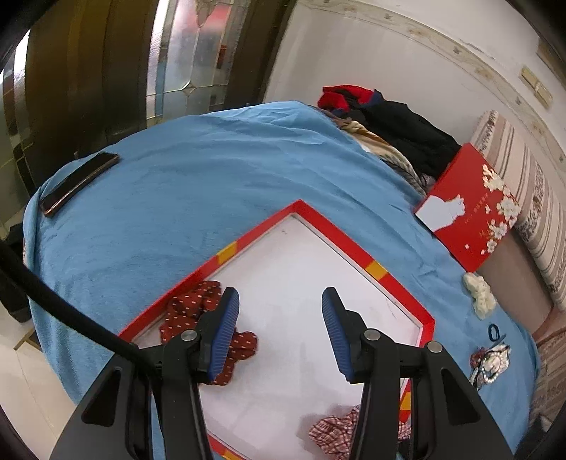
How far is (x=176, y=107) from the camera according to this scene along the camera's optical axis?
0.645 meters

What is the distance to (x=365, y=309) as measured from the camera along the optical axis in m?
0.240

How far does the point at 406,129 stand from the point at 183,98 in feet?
2.588

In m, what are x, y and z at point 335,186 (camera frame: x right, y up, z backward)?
(0.101, 0.095, -0.391)

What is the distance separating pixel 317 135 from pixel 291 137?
73 millimetres

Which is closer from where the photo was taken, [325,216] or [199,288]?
[199,288]

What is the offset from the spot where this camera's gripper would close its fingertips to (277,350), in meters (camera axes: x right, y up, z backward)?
(-0.003, -0.071, -0.054)

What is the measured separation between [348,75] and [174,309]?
0.987m

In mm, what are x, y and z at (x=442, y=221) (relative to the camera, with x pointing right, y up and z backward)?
(374, 37, -406)

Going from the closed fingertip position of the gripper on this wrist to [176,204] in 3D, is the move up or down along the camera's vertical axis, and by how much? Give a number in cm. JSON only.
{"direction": "up", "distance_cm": 7.7}

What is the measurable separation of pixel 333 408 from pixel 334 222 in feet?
0.841

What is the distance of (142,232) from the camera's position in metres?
0.215

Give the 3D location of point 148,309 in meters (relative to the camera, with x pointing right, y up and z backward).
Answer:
(-0.109, -0.059, -0.149)

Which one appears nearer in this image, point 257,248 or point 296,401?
point 296,401

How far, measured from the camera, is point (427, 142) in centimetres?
53.2

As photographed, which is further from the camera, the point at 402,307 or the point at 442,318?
the point at 442,318

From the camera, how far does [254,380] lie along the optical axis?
0.160 metres

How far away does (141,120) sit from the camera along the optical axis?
0.557 m

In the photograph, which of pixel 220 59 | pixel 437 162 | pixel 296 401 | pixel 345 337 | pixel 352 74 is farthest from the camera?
pixel 352 74

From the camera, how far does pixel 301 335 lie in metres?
0.200

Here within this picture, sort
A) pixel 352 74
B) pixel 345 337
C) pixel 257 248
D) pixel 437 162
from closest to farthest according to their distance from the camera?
1. pixel 345 337
2. pixel 257 248
3. pixel 437 162
4. pixel 352 74

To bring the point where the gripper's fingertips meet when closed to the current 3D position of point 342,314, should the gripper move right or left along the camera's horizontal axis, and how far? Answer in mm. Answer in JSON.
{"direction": "right", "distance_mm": 27}

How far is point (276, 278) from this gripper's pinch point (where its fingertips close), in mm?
103

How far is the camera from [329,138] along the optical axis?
487mm

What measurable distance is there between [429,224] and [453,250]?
0.312ft

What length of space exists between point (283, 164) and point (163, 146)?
22.4 cm

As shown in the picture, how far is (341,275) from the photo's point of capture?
0.858 feet
